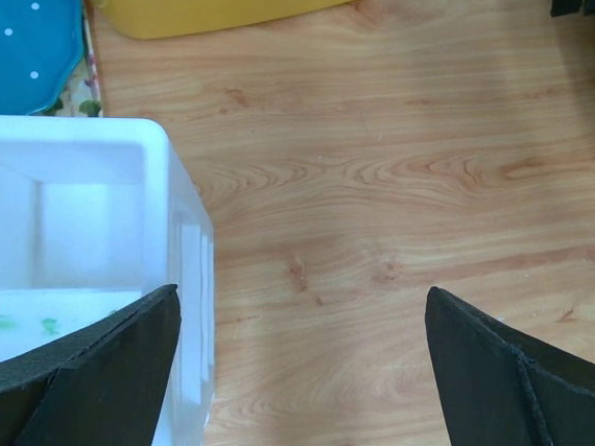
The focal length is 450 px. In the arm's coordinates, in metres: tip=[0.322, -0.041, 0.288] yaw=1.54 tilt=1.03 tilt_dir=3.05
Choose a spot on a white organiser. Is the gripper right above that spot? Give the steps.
White organiser: at (64, 185)
Where the gripper would land: (269, 300)
Gap right in the image ≈ -0.107 m
Gap up in the image ≈ 0.052 m
Image right, in the arm's axes = (cos(yaw), sin(yaw)) = (cos(1.54), sin(1.54)) = (0.031, 1.000)
Image up, in the arm's axes = (-sin(yaw), cos(yaw)) = (-1.000, 0.031)
Move = gap right * image right + gap up * image up = -0.107 * (0.031, 1.000) + 0.052 * (-1.000, 0.031) = (-0.055, -0.105) m
New position = tip + move = (0.322, -0.041) + (-0.055, -0.105) = (0.267, -0.146) m
Length of the move = sqrt((-0.055)^2 + (-0.105)^2) = 0.119 m
Lined up (within 0.02 m)? 0.119 >= 0.02, so no
